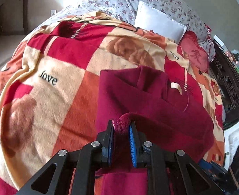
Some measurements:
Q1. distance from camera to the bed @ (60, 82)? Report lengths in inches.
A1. 8.2in

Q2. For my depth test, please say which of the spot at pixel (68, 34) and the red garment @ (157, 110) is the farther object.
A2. The spot at pixel (68, 34)

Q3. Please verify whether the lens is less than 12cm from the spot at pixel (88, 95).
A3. No

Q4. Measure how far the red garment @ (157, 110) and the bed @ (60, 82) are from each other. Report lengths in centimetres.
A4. 22.0cm

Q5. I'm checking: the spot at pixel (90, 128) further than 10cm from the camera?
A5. Yes

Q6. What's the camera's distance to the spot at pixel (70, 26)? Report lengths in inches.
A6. 12.3in

